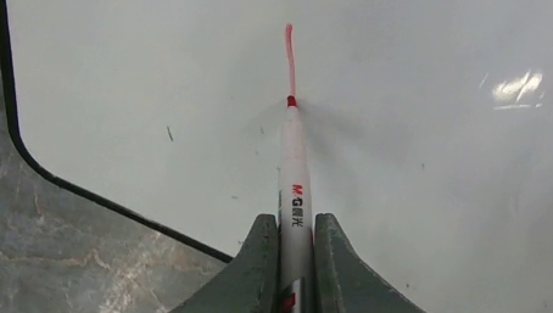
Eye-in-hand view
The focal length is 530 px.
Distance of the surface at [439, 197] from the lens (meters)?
The surface at [439, 197] sits about 0.189 meters away.

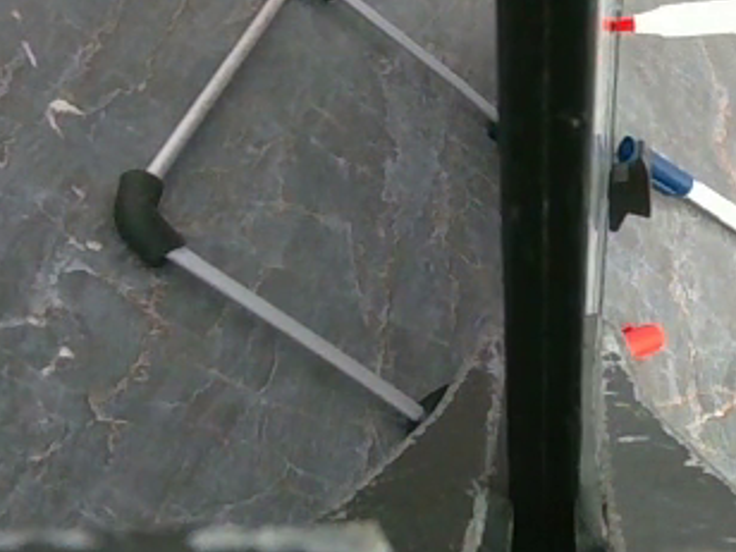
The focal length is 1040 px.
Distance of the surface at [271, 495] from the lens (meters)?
The surface at [271, 495] sits about 0.265 meters away.

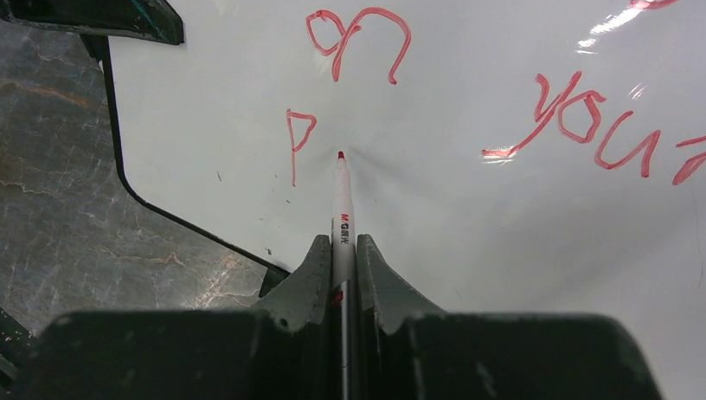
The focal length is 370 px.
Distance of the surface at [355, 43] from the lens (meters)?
The surface at [355, 43] sits about 0.165 meters away.

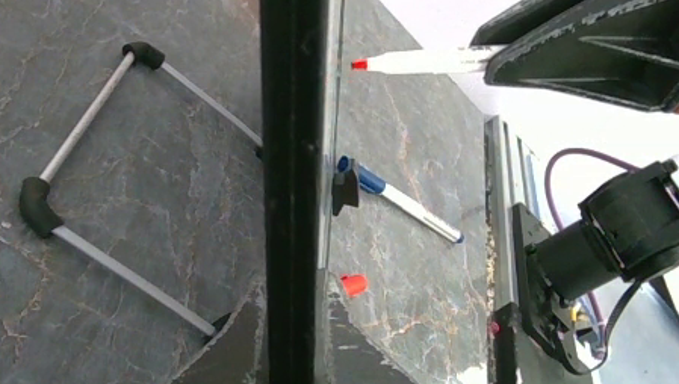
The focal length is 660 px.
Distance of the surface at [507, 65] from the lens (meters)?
The surface at [507, 65] sits about 0.260 meters away.

